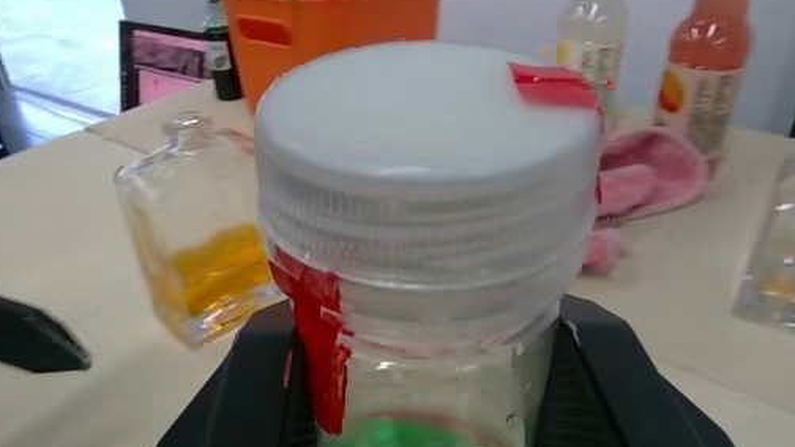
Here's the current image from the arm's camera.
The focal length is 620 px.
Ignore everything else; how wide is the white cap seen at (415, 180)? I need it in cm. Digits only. 3.6
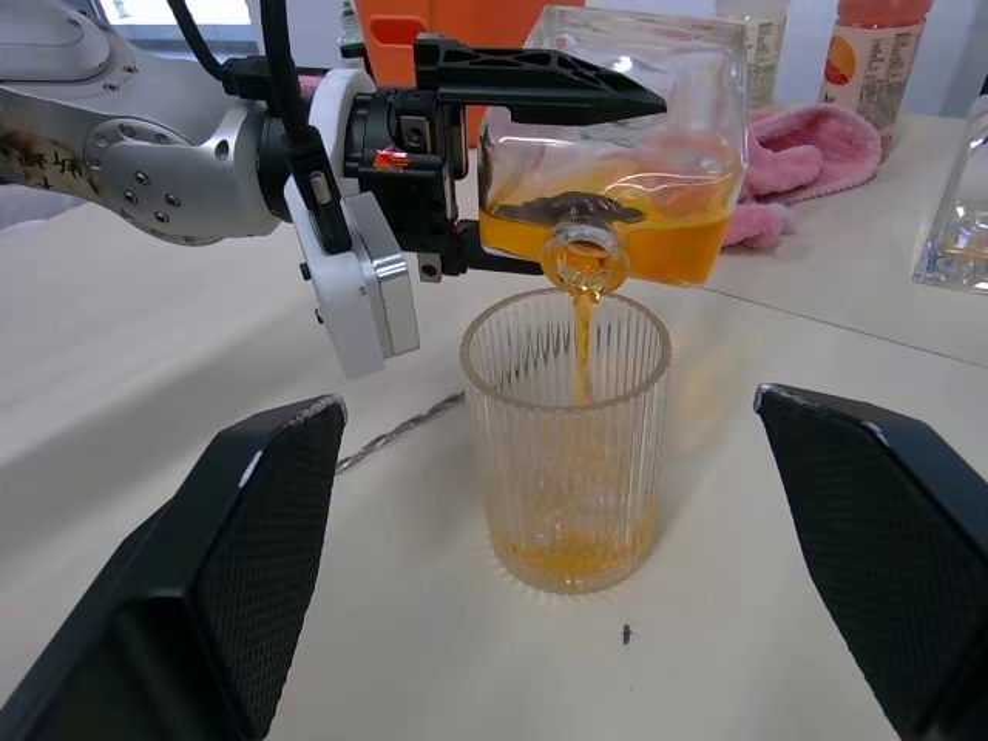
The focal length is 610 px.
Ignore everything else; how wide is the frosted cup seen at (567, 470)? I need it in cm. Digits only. 6.0
